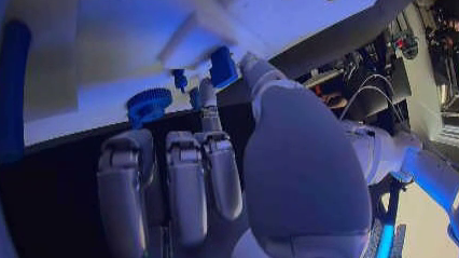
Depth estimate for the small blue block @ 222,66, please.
4.9 in
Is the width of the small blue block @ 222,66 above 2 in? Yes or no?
no
